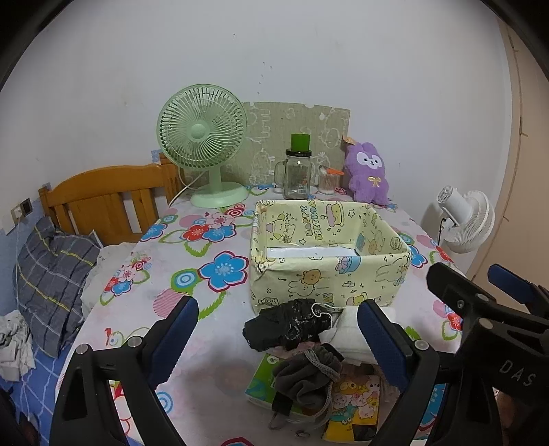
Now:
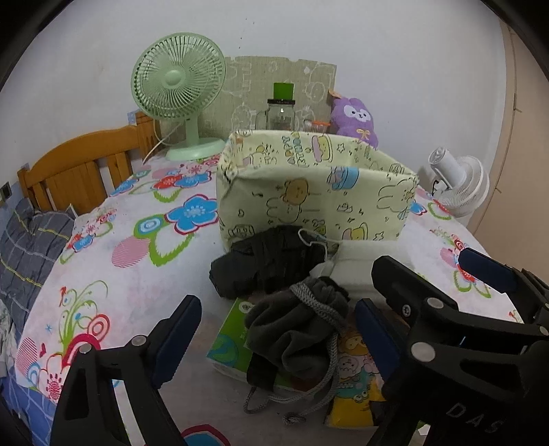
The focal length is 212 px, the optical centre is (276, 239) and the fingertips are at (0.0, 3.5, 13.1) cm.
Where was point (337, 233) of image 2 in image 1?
[342, 300]
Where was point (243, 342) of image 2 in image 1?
[270, 383]
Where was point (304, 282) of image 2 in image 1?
[313, 349]
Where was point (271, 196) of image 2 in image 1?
[292, 280]
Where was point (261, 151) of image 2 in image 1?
[282, 219]
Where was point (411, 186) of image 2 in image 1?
[406, 262]
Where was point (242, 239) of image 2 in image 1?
[269, 308]
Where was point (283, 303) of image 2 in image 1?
[299, 362]
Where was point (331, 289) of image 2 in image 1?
[331, 354]
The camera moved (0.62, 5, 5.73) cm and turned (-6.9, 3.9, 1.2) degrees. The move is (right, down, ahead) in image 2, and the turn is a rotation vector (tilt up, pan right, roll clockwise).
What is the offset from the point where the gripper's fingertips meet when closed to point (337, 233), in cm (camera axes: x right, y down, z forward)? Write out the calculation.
Same point in image 1: (342, 300)
Lens distortion: too large to triangulate
Estimated depth ≈ 20.1 cm
Right of the camera = (x − centre x) × depth / focal length = (337 − 276) × 20.1 / 212 = 5.8 cm
Down from the camera = (y − centre y) × depth / focal length = (233 − 239) × 20.1 / 212 = -0.6 cm
From the fingertips = (right, down, depth) − fingertips = (5.8, -0.6, 20.1) − (0.0, 3.5, 13.1) = (5.8, -4.1, 7.0) cm
Would closing now pinch that exact spot? no
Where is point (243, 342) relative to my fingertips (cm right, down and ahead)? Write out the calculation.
Same point in image 1: (270, 383)
Lens distortion: too large to triangulate
Estimated depth ≈ 12.2 cm
Right of the camera ≈ -2.1 cm
Down from the camera ≈ 6.5 cm
From the fingertips = (right, down, depth) − fingertips = (-2.1, 6.5, 12.2) − (0.0, 3.5, 13.1) = (-2.1, 3.0, -0.9) cm
Would closing now pinch that exact spot? no
